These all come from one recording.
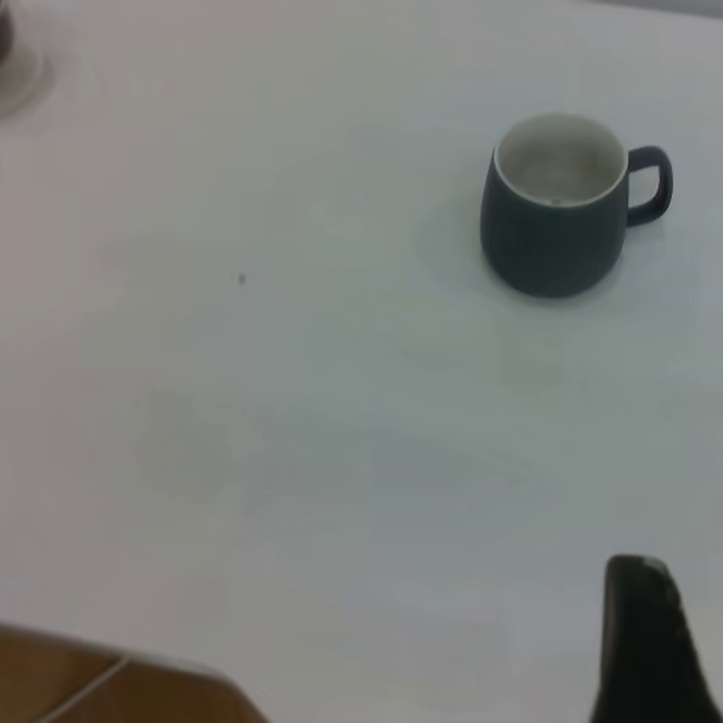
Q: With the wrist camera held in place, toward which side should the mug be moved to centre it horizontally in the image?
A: left
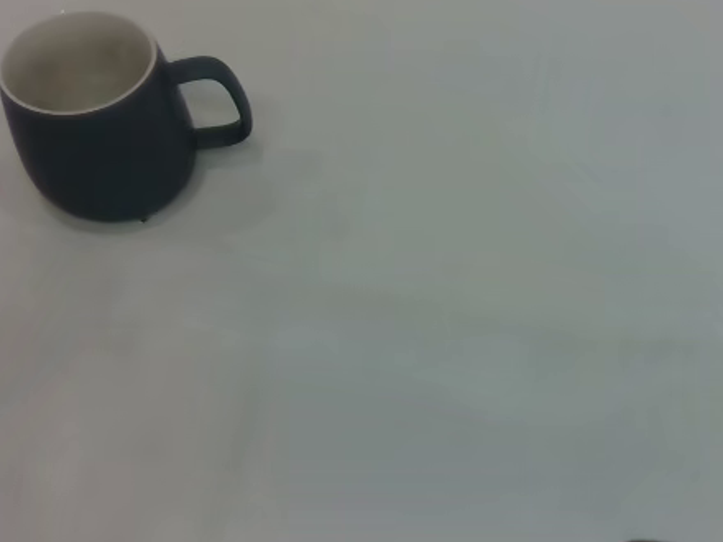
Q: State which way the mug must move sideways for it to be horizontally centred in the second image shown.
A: right
